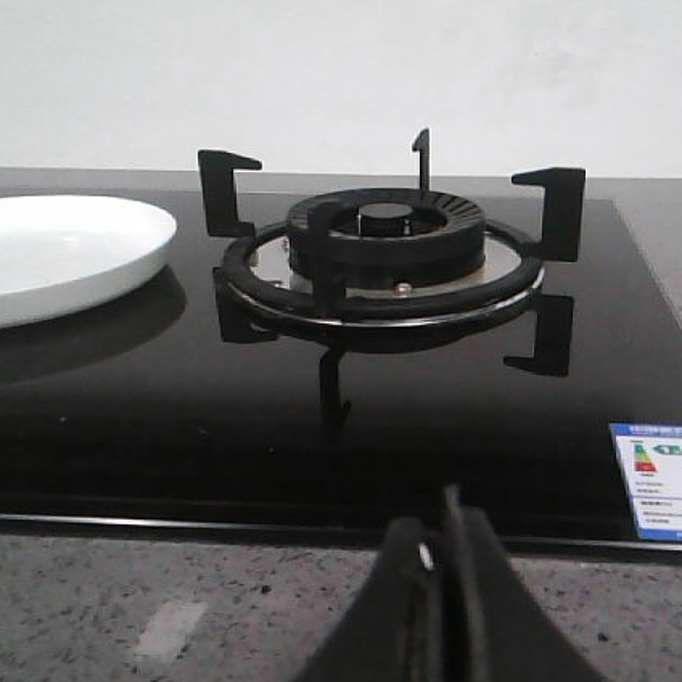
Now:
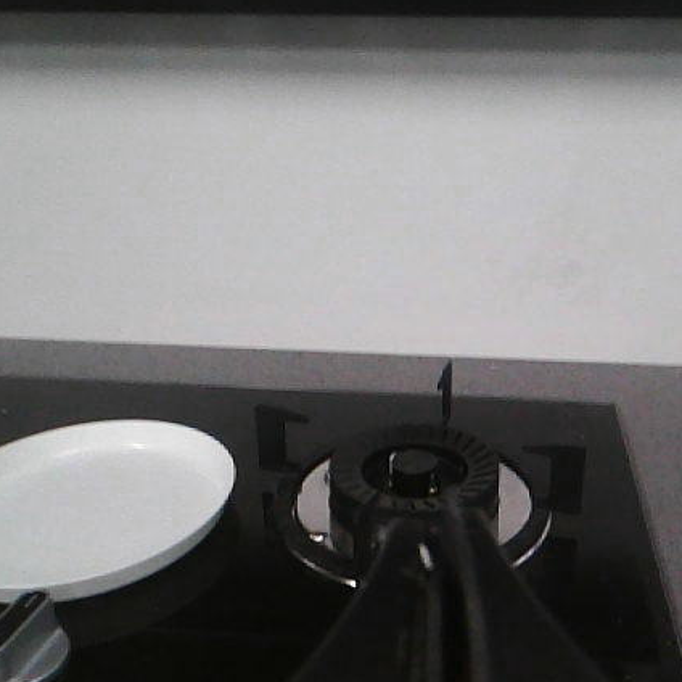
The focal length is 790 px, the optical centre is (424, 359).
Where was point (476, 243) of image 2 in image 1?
[457, 34]
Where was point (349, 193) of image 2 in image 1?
out of view
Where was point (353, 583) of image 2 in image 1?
[314, 321]
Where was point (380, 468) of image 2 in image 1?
[346, 221]
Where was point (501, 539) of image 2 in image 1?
[487, 280]
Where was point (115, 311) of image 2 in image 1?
[54, 130]
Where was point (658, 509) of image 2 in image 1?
[666, 271]
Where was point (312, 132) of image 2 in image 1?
out of view
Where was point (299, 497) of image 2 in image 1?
[253, 257]
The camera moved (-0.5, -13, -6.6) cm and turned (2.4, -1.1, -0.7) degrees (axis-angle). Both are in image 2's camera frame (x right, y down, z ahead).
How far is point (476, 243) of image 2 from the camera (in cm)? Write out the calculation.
Match in image 1: (457, 34)
Lens distortion: small
Corrected for the turn = (457, 34) rotated by (-2.4, 1.1, 0.7) degrees = (475, 72)
Parallax in y = 72 - 243 = -171 px
Pixels from centre = 72 - 359 = -287 px
Depth = (focal length * move down - pixels from centre * move ahead) / parallax = (790 * (-13) - (-287) * (-6.6)) / (-171) = (-10270 - 1894.2) / (-171) = -12164.2 / (-171) = 71.1 cm
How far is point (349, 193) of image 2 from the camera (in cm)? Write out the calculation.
Match in image 1: out of view, so can't triangulate
Depth by eye ≈ 71.3 cm
